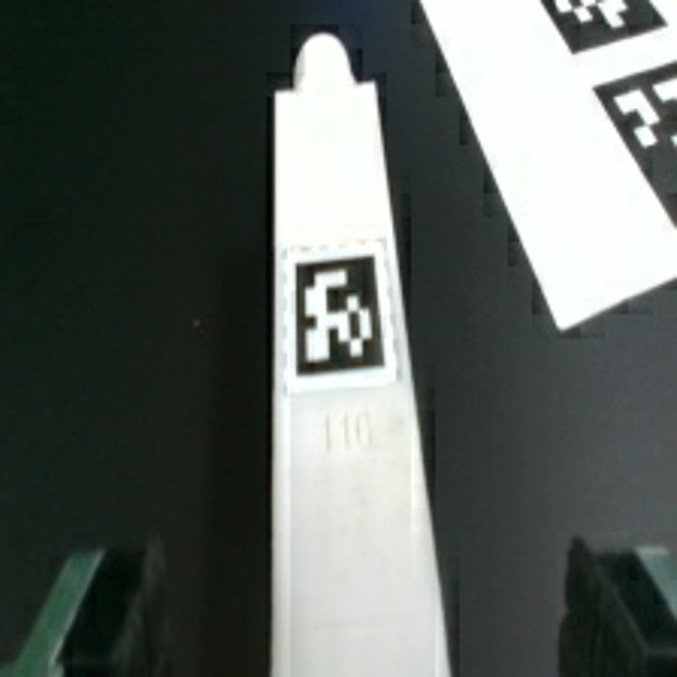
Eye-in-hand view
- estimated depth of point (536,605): 11.6 cm.
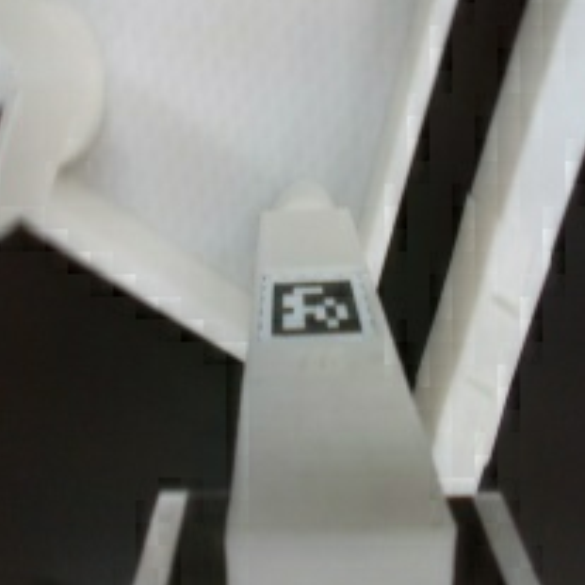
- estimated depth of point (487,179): 16.9 cm.
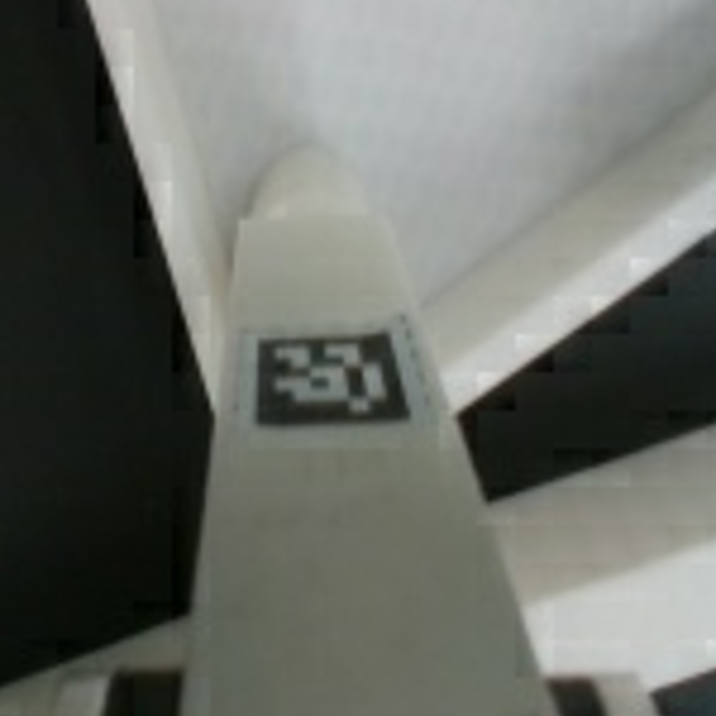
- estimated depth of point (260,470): 8.1 cm.
